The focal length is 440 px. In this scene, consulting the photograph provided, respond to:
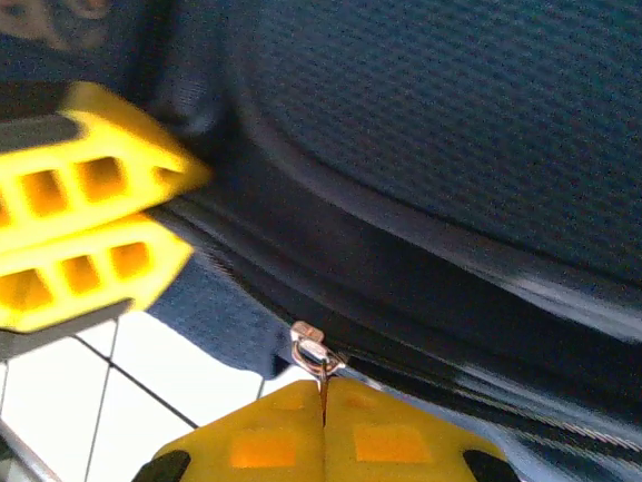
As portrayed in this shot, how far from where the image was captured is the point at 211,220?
0.352ft

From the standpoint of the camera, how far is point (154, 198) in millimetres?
105

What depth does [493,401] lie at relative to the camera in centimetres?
8.4

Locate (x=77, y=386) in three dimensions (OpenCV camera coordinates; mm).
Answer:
(-151, 90, 267)

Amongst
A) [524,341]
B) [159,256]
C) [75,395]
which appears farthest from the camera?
[75,395]

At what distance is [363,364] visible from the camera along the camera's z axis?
0.295ft

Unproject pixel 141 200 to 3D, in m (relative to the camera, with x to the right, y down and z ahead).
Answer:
(-0.043, -0.010, 0.103)

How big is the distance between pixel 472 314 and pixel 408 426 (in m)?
0.028

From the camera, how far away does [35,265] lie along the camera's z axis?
95 mm

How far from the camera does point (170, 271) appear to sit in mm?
119

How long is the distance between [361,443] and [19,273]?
85mm

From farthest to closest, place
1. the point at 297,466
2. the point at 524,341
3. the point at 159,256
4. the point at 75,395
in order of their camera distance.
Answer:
the point at 75,395 → the point at 159,256 → the point at 524,341 → the point at 297,466

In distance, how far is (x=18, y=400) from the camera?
11.84 inches

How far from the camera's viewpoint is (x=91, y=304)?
107 mm

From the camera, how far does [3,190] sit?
85mm

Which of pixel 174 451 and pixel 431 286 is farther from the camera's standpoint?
pixel 431 286

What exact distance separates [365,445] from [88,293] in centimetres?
7.6

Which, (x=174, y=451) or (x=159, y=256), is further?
(x=159, y=256)

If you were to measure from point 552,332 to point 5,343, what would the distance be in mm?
118

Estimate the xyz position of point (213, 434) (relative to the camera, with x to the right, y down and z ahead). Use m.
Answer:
(-0.017, 0.030, 0.068)

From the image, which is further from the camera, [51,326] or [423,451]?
[51,326]

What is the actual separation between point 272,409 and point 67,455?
275 millimetres

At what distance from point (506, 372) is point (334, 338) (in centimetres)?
3.4
